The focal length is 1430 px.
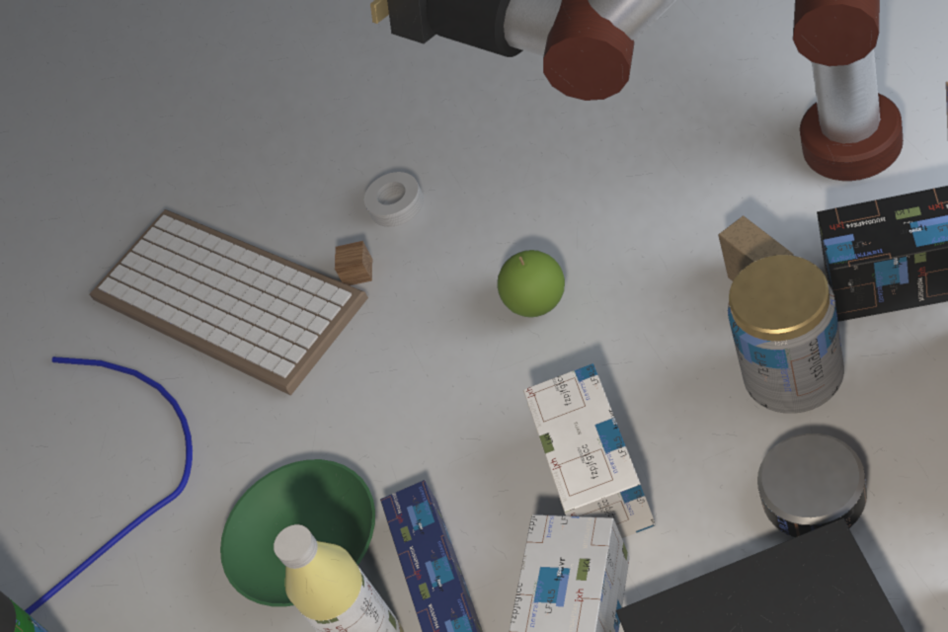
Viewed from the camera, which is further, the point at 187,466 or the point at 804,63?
the point at 804,63

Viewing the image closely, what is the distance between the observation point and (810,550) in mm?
1084

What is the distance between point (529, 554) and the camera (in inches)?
45.11

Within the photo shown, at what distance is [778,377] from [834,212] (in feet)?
0.554

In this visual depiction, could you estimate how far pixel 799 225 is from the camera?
135.6 centimetres

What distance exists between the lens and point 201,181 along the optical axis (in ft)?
5.363

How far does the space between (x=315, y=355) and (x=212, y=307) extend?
0.143 meters

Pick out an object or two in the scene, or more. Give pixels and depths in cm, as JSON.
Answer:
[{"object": "keyboard", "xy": [230, 299], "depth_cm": 148.4}]

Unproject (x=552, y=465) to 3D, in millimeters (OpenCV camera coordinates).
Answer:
(65, 124, 1187)

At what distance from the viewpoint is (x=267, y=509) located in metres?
1.317

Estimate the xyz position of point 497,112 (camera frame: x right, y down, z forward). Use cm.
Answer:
(2.5, -22.3, 156.6)

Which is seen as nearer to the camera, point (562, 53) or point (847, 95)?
point (562, 53)

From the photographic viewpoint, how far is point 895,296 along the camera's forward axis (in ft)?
4.107

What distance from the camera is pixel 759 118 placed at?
145.2 cm

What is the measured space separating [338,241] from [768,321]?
533 mm

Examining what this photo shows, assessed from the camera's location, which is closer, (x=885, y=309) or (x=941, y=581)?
(x=941, y=581)

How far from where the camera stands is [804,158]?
4.588 ft

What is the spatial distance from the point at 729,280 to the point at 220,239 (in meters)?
0.553
